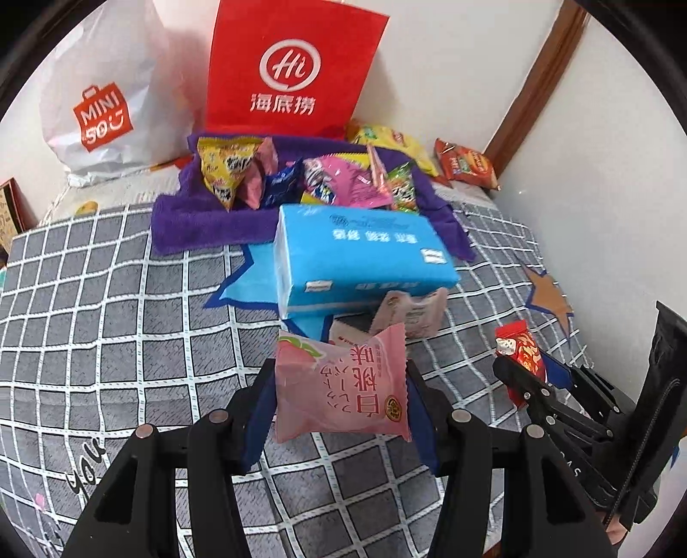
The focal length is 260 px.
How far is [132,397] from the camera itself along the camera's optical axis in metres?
0.140

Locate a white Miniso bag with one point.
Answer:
(103, 99)

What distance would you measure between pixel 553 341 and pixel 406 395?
351 millimetres

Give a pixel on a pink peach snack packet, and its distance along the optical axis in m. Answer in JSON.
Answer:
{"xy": [339, 386], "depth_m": 0.102}

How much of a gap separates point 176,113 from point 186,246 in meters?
0.233

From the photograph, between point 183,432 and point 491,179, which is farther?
point 491,179

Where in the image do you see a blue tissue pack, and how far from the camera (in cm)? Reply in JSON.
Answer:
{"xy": [361, 253], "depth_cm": 20.2}

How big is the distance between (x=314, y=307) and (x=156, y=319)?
0.445 ft

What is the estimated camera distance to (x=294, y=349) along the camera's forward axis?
0.113m

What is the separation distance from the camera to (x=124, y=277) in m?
0.187

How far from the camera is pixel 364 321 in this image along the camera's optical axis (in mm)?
237

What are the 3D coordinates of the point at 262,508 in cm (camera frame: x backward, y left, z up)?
(-12.6, 4.9, -13.7)

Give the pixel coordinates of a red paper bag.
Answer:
(292, 69)

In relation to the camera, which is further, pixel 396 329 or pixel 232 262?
pixel 232 262

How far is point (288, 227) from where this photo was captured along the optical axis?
0.199 m

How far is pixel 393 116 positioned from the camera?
45.6 centimetres

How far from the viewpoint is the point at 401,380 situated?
10.3 centimetres

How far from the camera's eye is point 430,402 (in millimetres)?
82

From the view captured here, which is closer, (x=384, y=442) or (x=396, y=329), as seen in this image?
(x=396, y=329)

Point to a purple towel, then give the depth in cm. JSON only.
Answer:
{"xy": [189, 223], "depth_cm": 20.7}

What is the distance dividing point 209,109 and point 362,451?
1.471 feet

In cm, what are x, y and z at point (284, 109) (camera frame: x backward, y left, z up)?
(-31.4, 8.0, 28.1)
